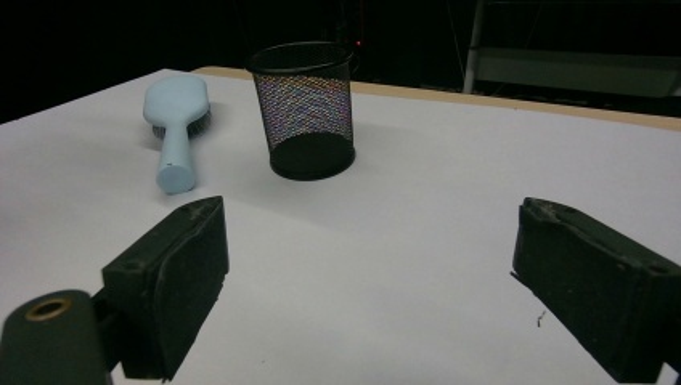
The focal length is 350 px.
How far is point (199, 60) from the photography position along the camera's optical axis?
1.505 metres

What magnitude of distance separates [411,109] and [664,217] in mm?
254

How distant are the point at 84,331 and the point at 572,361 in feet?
0.652

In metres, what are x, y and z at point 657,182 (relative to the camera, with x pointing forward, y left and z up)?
(0.272, -0.249, 0.008)

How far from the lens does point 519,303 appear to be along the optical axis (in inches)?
7.65

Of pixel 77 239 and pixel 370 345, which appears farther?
pixel 77 239

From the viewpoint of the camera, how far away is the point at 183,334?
0.072 meters

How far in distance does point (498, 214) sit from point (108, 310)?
25.1cm

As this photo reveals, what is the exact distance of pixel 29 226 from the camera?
28.3 centimetres

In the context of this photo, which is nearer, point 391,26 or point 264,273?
point 264,273

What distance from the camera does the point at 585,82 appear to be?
4.653 feet

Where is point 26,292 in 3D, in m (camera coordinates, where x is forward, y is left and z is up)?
(0.227, 0.205, -0.066)

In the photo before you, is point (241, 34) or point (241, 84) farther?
point (241, 34)

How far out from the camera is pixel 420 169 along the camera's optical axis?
0.313 meters

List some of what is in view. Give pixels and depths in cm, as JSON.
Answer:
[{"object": "brush", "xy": [175, 121], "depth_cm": 36.5}, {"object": "cup", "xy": [310, 109], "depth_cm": 27.4}]

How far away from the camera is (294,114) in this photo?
0.904 ft

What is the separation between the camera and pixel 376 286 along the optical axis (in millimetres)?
212

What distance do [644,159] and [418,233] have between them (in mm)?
221
